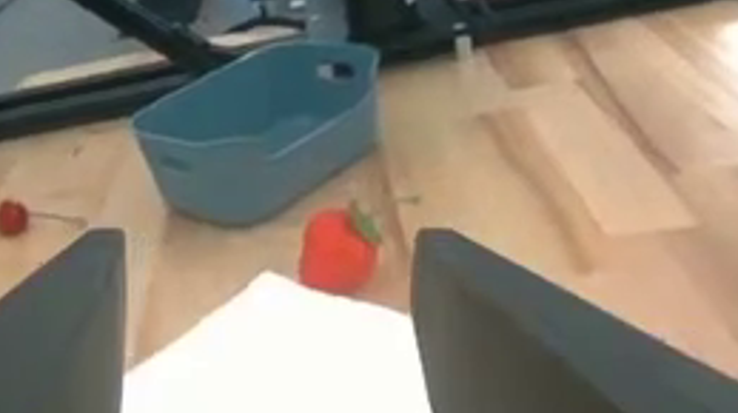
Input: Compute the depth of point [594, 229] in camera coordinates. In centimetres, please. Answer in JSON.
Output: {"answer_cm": 48.0}
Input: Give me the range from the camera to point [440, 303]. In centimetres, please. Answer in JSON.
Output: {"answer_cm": 10.2}
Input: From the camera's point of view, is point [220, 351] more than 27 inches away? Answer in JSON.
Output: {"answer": false}
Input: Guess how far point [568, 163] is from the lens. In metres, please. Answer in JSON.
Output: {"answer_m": 0.546}
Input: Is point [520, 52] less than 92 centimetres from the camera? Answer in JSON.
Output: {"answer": true}
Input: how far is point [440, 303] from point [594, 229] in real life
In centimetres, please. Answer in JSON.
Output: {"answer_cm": 39.1}
